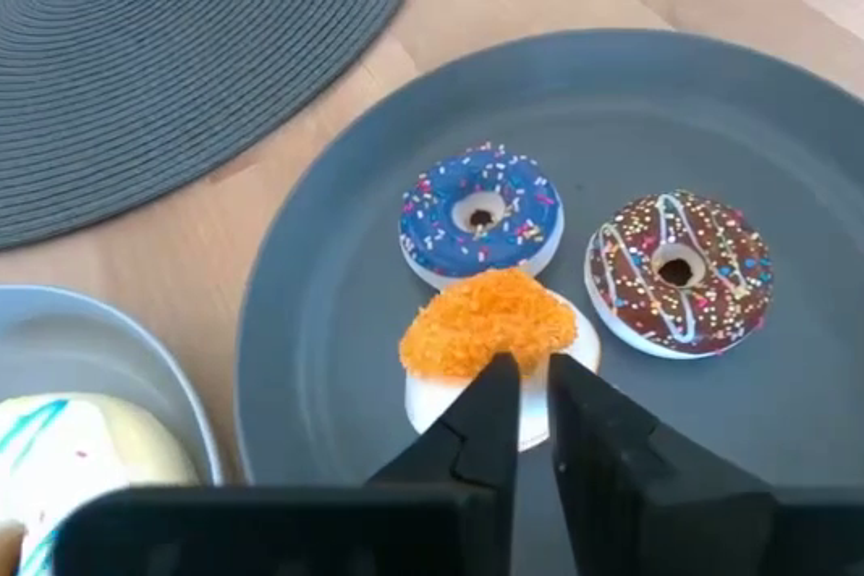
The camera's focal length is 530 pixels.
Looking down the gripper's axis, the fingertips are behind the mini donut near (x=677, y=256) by 4 centimetres.
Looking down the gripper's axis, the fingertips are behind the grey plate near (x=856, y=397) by 2 centimetres.
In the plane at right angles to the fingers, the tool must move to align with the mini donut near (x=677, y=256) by 4 centimetres to the right and 1 centimetre up.
